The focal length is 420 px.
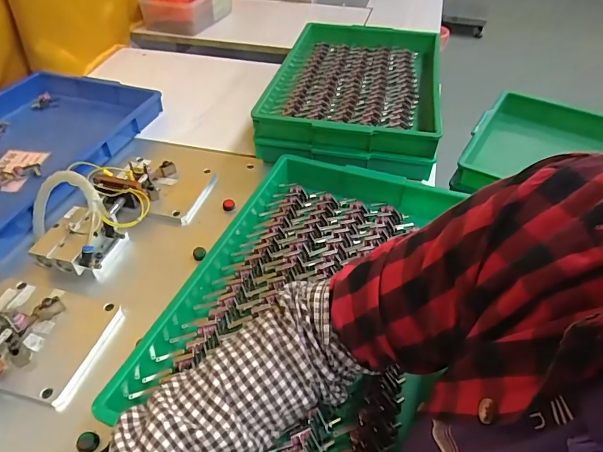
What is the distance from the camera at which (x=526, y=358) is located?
0.21m

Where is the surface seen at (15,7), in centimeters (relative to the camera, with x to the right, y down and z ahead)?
(-53.6, -41.1, 79.2)

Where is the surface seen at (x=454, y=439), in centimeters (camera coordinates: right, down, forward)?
(9.0, 12.5, 24.8)

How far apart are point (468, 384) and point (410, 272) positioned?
0.248 feet

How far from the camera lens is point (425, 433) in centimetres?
27.5

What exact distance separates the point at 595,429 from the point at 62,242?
0.55 meters

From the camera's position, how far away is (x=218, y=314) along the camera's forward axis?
0.46 metres

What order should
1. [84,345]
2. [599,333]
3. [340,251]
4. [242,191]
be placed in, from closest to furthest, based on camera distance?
1. [599,333]
2. [84,345]
3. [340,251]
4. [242,191]

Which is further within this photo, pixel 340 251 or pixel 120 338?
pixel 340 251

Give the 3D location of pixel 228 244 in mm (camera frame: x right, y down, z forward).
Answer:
(-91, 24, 526)

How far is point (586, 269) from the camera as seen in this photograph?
192 millimetres

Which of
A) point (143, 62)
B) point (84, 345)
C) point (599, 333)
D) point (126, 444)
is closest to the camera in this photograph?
point (599, 333)

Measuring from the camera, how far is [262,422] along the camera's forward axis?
0.32 metres

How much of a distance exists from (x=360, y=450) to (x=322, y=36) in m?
0.79

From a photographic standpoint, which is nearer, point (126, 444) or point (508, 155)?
point (126, 444)

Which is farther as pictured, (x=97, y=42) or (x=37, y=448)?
(x=97, y=42)

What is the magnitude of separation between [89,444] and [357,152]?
1.598ft

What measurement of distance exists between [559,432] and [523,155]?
65.9 cm

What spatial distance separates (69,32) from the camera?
0.89 meters

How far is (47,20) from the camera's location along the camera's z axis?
0.85m

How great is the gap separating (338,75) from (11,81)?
24.97 inches

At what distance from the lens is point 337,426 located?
38.4 centimetres

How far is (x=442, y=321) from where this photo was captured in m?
0.27
